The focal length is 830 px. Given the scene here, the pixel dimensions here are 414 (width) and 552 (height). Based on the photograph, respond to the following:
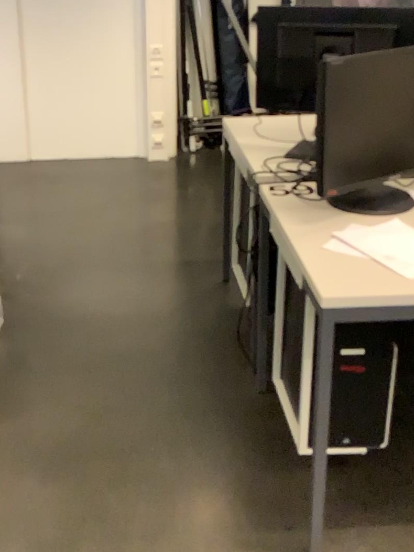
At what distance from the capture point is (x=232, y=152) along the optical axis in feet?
10.4

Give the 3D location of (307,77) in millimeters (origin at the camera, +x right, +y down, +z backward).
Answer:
(339, -665, -2774)

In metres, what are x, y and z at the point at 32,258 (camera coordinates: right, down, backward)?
(-0.82, -0.08, -3.87)

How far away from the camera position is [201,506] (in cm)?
233

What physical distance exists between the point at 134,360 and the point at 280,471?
0.78 metres

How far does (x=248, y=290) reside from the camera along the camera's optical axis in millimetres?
2954

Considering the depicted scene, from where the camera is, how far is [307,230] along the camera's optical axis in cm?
219

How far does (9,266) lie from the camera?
379 centimetres

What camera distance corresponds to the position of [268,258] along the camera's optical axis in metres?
2.62

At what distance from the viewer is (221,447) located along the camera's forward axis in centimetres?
257

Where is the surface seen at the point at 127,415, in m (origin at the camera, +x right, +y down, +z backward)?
(-0.26, 0.45, -2.71)

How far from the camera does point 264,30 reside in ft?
9.40

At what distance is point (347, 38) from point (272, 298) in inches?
33.3

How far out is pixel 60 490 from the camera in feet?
7.79
